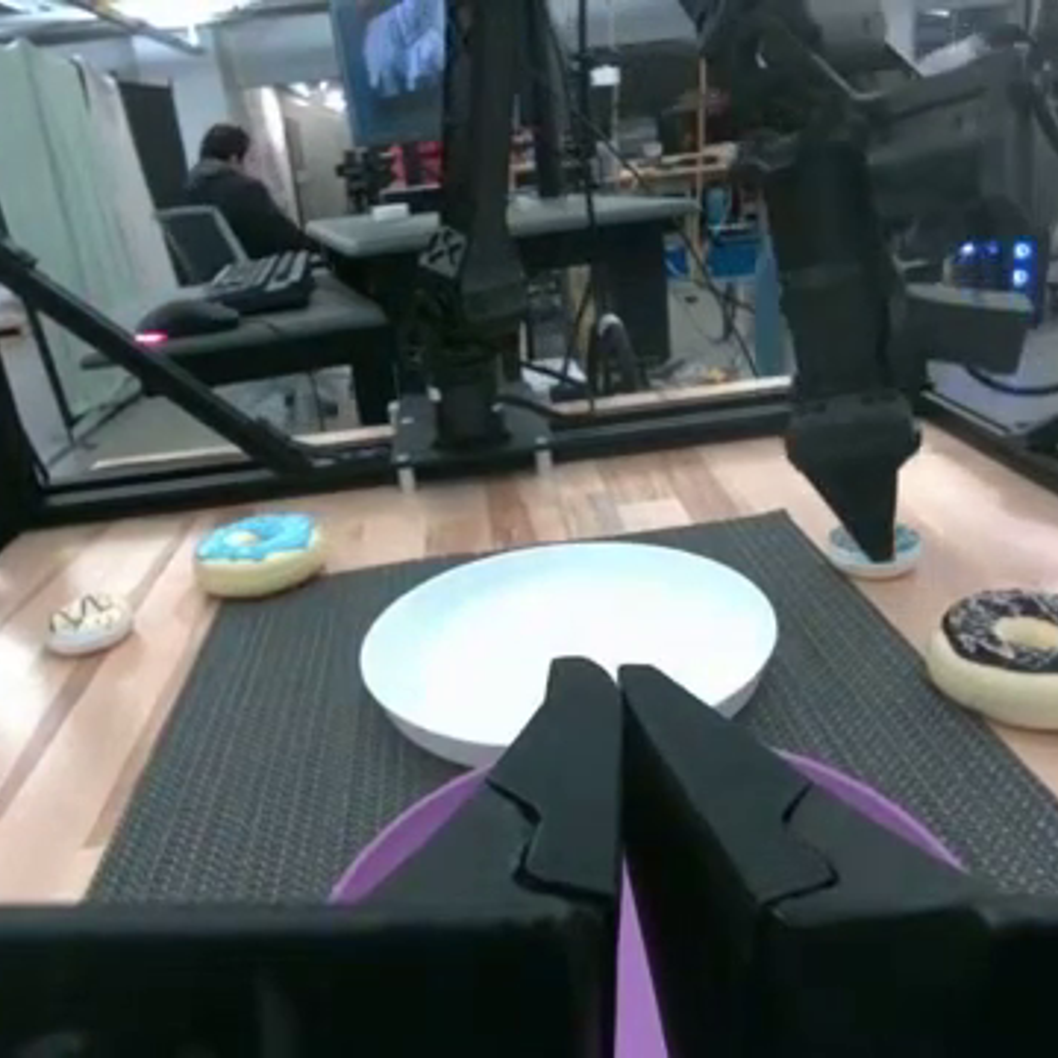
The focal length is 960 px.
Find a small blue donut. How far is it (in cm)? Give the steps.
Location: (257, 539)
Edge pixels: (207, 537), (312, 537)
Apparent size = 312 - 207 = 105 px
Real size ~ 6.8 cm
Depth = focal length * real size / apparent size = 960 * 6.8 / 105 = 62.2 cm
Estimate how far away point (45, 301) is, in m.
0.679
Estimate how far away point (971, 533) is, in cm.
55.9
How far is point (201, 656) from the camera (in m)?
0.519
